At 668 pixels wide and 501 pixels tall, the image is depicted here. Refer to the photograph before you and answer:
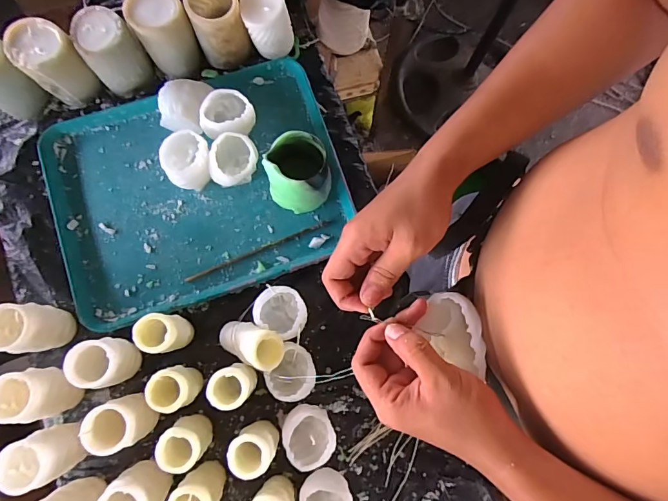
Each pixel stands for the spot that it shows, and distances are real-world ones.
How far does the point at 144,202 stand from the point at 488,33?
1015mm

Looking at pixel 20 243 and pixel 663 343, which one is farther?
pixel 20 243

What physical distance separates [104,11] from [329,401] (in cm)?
65.6

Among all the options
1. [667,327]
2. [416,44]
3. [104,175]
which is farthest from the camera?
[416,44]

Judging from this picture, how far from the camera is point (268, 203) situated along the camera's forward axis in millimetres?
651

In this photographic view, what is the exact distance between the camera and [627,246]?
0.779 feet

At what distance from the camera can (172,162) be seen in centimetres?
60.8

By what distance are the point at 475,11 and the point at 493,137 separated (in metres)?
1.36

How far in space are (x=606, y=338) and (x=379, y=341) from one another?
15.4cm

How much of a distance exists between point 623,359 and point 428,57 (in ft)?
4.48

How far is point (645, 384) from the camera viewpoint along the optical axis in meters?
0.23

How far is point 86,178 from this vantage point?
65.1cm

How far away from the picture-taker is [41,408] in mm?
522

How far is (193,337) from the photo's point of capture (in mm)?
619

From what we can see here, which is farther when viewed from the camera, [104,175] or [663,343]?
[104,175]

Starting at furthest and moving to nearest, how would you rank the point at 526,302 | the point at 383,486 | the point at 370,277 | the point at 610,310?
the point at 383,486 > the point at 370,277 > the point at 526,302 > the point at 610,310

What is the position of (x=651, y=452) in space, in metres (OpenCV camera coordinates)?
(0.189, 0.120, 0.245)

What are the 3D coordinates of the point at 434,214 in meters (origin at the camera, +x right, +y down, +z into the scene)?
(0.081, -0.029, 0.332)

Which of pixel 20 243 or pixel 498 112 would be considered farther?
pixel 20 243

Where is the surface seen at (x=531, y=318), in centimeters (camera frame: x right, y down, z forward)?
(14.2, 4.9, 29.7)

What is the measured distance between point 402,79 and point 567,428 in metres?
1.29

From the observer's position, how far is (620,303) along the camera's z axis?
24.4 centimetres

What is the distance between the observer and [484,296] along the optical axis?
349 millimetres
